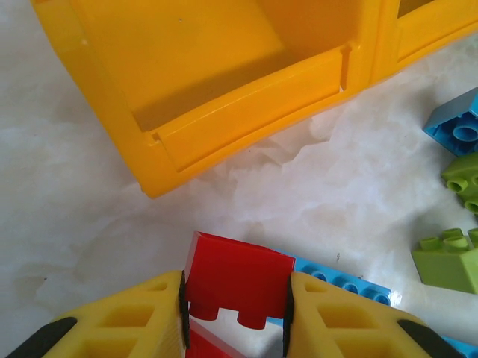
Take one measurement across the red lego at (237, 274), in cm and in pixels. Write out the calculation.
Physical size ≈ 1.9 cm
Edge pixels: (231, 309), (244, 242)
Size in pixels = √((244 − 231)² + (309 − 242)²) = 68 px
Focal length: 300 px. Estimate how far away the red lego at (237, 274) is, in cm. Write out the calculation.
Distance from the camera = focal length × physical size / size in pixels = 300 × 1.9 / 68 = 8.4 cm
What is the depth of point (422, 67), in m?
0.194
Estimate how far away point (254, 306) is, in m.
0.083
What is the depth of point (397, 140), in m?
0.180
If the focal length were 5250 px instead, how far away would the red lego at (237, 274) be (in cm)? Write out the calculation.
Distance from the camera = focal length × physical size / size in pixels = 5250 × 1.9 / 68 = 146.7 cm
